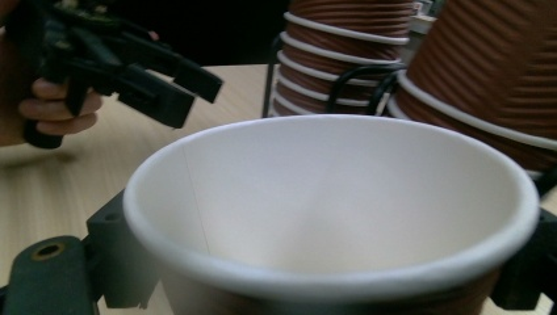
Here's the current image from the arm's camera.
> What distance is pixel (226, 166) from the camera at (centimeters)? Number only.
10.0
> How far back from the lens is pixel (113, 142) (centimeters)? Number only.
28.4
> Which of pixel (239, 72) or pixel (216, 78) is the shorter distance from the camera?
pixel (216, 78)
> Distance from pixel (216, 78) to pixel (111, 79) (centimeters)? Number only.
10.1
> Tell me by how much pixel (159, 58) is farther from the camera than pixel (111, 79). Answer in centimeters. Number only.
7.0
